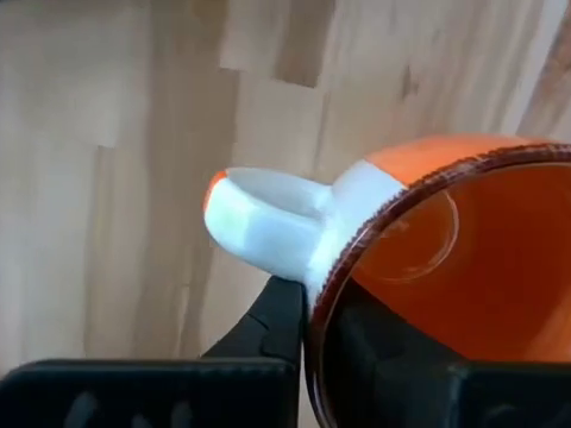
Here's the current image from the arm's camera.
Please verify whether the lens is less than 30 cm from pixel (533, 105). Yep.
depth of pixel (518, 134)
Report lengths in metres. Around 0.167 m.
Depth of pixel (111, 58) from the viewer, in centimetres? Around 17.5 cm.
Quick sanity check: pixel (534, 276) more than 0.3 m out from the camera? Nope.
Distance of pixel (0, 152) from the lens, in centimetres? Around 19.4 cm.
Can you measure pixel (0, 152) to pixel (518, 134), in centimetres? Around 24.8 cm.
